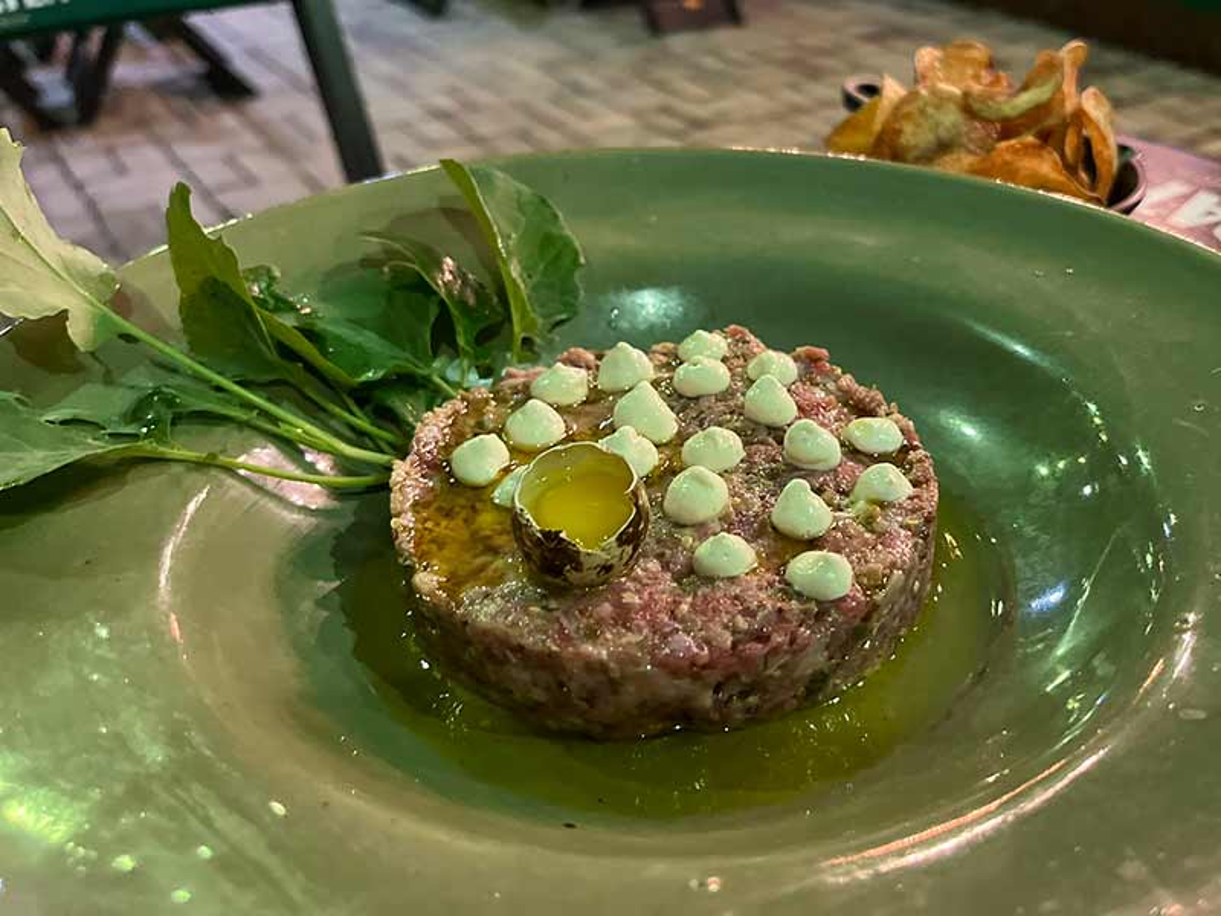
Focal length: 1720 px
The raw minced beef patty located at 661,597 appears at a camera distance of 35 cm.
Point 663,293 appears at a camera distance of 45 cm.
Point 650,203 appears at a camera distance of 46 cm.
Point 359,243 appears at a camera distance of 44 cm.
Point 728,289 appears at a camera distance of 44 cm.
